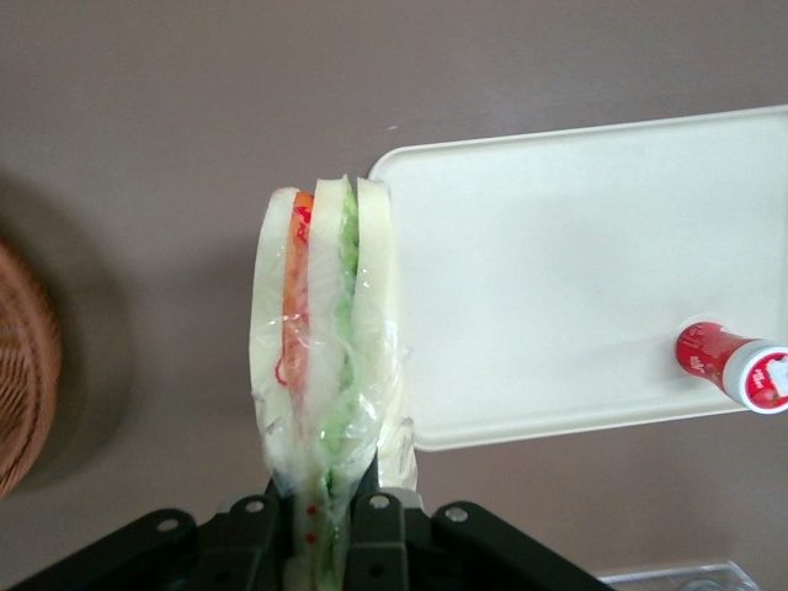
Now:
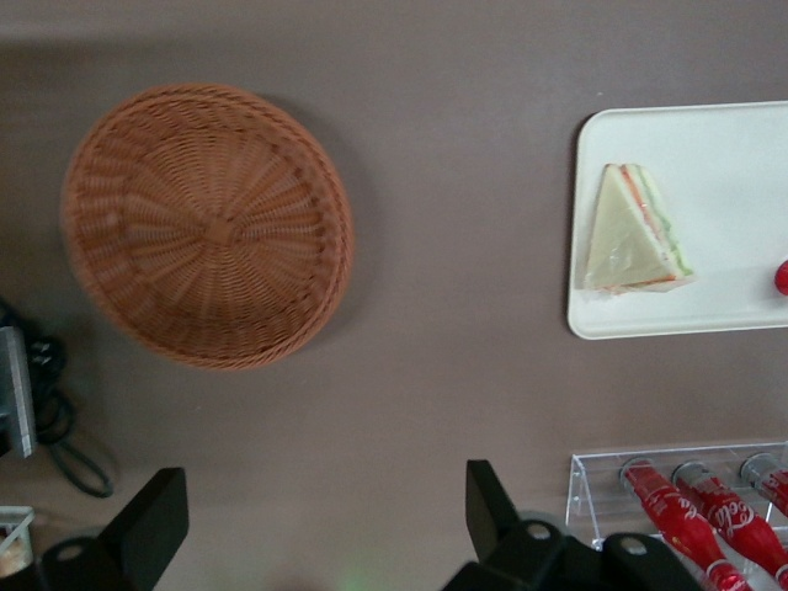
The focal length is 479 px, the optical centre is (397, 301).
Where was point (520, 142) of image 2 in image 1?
hidden
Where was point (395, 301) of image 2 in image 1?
[164, 412]
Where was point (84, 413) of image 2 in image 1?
out of view
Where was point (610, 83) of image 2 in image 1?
[403, 113]
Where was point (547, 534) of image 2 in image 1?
on the gripper
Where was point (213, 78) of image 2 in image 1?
out of view
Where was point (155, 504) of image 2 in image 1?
on the gripper
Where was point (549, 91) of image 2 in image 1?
[323, 129]
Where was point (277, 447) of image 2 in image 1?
out of view
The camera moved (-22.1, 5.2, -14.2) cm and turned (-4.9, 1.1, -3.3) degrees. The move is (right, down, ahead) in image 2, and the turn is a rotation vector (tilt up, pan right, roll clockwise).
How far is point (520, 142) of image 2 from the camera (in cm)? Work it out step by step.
In image 1: hidden, so can't triangulate
Depth by eye ≈ 52.6 cm
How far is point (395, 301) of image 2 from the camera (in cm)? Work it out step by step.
In image 1: (164, 412)
Lens distortion: small
Without the rotation = (164, 412) rotated by (4.9, -1.1, 3.3) degrees = (151, 357)
Parallax in x = 151 − 395 = -244 px
Pixels from centre = 151 − 397 = -246 px
Depth = (focal length × move right − pixels from centre × move ahead) / parallax = (479 × (-22.1) − (-246) × (-14.2)) / (-244) = (-10585.9 − 3493.2) / (-244) = -14079.1 / (-244) = 57.7 cm
